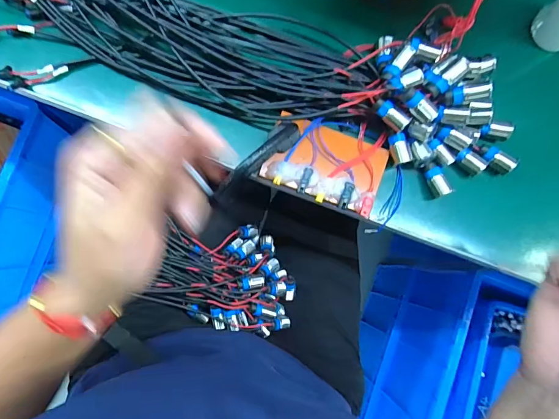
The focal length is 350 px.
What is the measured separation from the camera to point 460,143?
1.173 ft

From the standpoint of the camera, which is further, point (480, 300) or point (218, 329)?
point (480, 300)

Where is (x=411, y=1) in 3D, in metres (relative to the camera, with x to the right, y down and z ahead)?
(0.141, -0.226, 0.408)

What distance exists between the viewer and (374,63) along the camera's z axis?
0.37 meters

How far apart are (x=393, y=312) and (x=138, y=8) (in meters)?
0.86

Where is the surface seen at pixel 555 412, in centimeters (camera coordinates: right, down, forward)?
(20.9, 15.7, 28.2)

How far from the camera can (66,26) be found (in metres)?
0.34

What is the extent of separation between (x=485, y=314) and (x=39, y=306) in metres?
0.75

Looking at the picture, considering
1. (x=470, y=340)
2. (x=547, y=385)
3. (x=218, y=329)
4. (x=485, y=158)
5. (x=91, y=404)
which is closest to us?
(x=91, y=404)

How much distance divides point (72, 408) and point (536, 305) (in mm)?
363

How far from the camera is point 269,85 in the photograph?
35.0 centimetres

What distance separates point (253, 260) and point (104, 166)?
0.32 metres

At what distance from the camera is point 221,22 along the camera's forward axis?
36.0 cm

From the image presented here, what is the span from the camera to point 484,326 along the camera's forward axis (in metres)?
0.70

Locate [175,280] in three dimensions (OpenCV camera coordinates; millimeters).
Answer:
(-131, 90, 424)

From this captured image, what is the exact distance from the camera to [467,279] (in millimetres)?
711

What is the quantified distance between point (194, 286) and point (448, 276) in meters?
0.59

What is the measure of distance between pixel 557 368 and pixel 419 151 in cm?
21.1

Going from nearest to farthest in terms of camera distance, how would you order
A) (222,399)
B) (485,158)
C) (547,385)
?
(222,399) < (547,385) < (485,158)

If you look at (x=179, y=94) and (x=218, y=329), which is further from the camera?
(x=218, y=329)

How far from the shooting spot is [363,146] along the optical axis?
0.37 metres

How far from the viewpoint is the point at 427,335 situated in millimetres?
760
